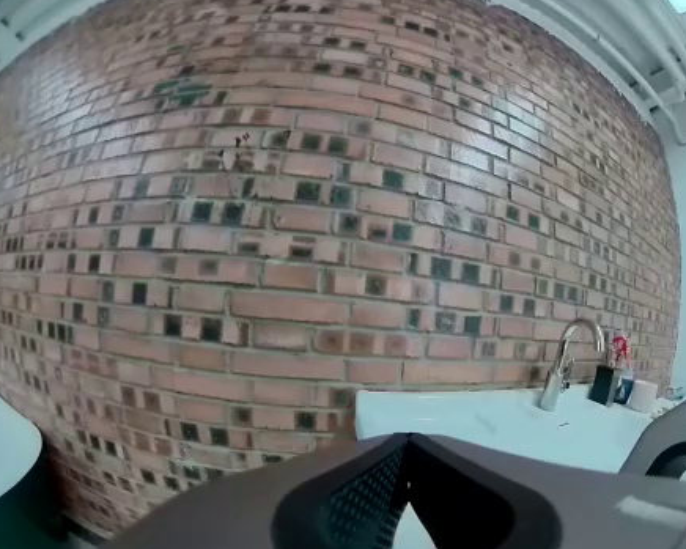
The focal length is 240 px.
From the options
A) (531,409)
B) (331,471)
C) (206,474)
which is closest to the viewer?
(331,471)

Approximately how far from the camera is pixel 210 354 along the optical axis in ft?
1.569

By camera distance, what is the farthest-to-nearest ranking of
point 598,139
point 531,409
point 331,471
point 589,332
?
point 598,139, point 589,332, point 531,409, point 331,471

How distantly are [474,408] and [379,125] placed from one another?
2.325ft

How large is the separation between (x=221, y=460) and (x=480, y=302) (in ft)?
2.399

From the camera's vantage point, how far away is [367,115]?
540 mm

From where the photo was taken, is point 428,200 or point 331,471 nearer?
point 331,471

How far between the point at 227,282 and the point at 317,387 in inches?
11.28

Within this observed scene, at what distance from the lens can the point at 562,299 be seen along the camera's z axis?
1.635 ft

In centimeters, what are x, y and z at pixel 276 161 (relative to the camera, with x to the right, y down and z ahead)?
(-15.2, -24.8, 52.3)

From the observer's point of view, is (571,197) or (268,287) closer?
(268,287)

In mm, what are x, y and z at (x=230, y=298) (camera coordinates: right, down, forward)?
(-233, 43, 491)

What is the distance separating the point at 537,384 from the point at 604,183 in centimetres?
83.1

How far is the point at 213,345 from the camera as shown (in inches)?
18.92

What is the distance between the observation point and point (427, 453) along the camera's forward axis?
72mm

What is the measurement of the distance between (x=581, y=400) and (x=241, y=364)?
943 millimetres

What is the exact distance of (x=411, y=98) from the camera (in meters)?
0.550

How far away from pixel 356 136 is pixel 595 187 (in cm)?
84.9

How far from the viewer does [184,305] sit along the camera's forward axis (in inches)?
19.23

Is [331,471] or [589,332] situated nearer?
[331,471]

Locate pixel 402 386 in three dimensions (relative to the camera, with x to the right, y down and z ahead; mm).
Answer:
(123, 247, 473)

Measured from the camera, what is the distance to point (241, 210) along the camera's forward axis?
0.510 m

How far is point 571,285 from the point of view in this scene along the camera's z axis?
504 millimetres
